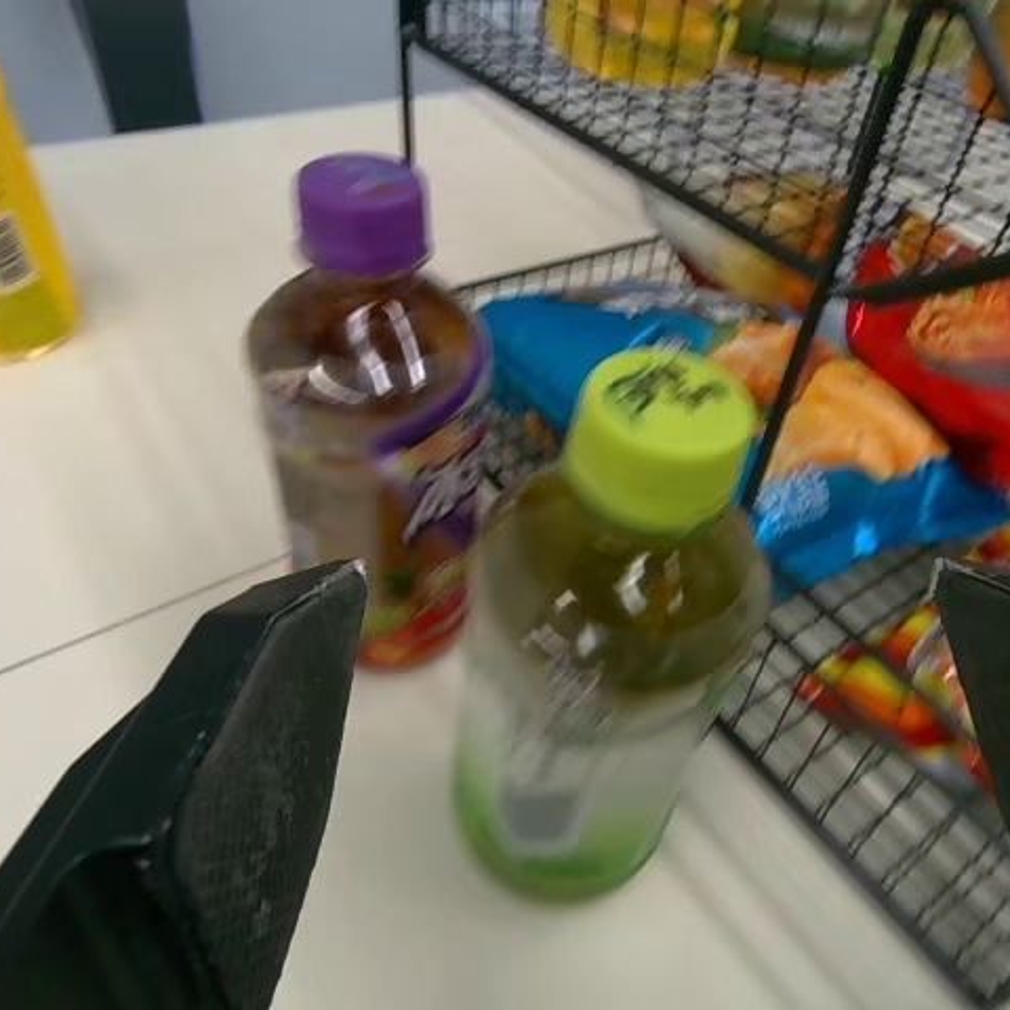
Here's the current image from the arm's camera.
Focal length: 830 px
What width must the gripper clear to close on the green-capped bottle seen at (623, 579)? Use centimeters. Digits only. 5.4
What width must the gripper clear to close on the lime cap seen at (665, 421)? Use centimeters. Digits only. 2.9
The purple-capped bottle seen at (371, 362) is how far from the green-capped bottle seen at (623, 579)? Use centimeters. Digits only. 8.9
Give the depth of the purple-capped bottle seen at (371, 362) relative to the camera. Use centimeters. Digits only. 19.9
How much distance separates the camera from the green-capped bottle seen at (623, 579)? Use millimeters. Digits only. 151
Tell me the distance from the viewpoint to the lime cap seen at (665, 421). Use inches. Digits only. 5.4
